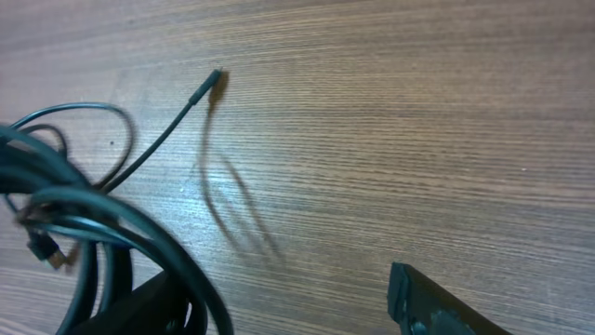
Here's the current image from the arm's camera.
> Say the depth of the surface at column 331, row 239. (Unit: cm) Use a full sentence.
The surface at column 331, row 239 lies at roughly 18.5cm from the camera.
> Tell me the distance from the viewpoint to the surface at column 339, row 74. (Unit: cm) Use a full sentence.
The surface at column 339, row 74 is at a depth of 22.0cm.
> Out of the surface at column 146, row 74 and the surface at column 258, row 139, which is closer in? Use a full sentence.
Between the surface at column 146, row 74 and the surface at column 258, row 139, the one more in the foreground is the surface at column 258, row 139.
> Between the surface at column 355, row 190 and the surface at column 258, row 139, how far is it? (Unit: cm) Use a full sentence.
The straight-line distance between the surface at column 258, row 139 and the surface at column 355, row 190 is 7.9cm.
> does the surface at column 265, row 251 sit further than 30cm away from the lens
No
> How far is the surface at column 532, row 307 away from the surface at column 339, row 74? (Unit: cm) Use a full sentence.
The segment joining the surface at column 532, row 307 and the surface at column 339, row 74 has a length of 17.7cm.
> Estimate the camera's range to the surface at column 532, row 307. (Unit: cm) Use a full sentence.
The depth of the surface at column 532, row 307 is 15.0cm.
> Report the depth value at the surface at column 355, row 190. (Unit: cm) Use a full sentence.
Seen from the camera, the surface at column 355, row 190 lies at a depth of 19.1cm.
